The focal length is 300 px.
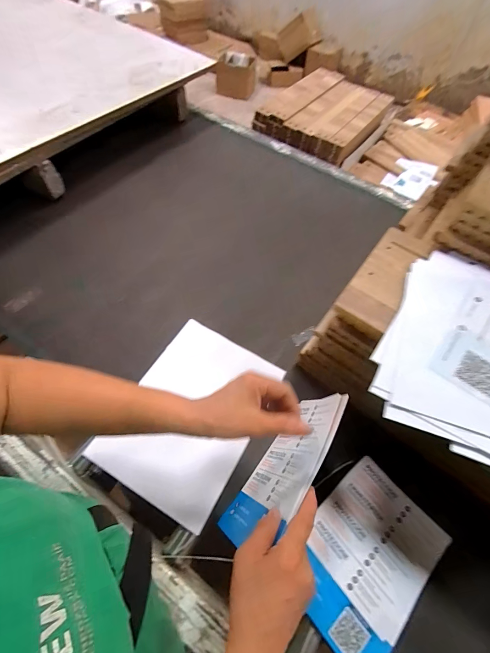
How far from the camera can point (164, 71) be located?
87.7 cm

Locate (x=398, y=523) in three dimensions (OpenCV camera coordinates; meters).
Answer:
(0.225, 0.288, 0.435)

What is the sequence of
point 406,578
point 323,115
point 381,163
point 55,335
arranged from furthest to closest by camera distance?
point 381,163
point 323,115
point 55,335
point 406,578

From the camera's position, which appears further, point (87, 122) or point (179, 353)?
point (87, 122)

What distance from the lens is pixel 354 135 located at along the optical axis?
4.576 ft

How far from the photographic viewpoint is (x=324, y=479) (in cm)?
46.5

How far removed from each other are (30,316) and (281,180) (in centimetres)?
69.0

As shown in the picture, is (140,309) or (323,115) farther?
(323,115)

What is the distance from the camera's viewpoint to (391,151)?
1694mm

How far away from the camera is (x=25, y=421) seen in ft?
0.956

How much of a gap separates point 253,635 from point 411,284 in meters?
0.399

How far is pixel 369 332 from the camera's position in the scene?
1.224 ft

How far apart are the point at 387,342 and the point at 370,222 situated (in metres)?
0.491

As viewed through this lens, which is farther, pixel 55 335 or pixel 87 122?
pixel 87 122

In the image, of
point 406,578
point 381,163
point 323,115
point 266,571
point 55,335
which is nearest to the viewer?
point 266,571

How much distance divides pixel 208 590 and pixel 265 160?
1004mm

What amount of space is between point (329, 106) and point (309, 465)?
70.08 inches

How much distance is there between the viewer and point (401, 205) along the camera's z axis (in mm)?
836

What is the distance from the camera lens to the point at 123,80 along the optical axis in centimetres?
85.0

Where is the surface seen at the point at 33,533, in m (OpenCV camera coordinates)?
(-0.135, 0.132, 0.190)

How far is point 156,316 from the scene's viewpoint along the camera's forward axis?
23.72 inches

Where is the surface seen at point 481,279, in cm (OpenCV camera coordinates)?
(30.8, -6.1, 38.8)

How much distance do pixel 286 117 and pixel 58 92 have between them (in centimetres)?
107.0
